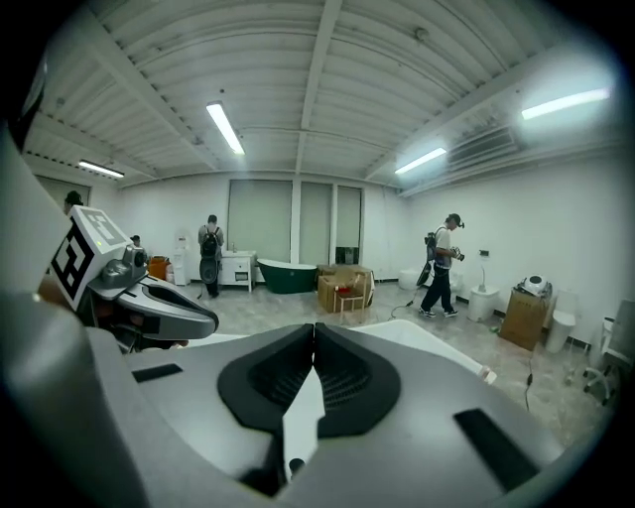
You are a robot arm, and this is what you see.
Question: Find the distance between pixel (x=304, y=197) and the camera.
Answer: Its depth is about 3.641 m.

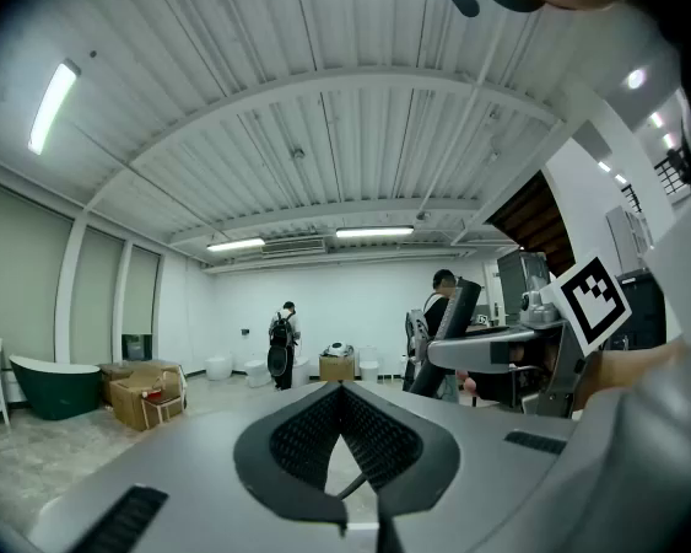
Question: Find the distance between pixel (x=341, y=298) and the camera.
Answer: Its depth is about 3.915 m.

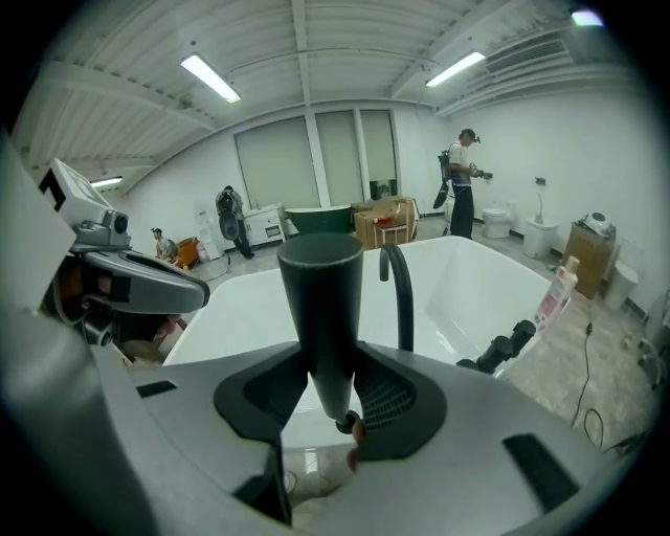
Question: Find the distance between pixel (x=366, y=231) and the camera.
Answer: Its depth is about 2.154 m.

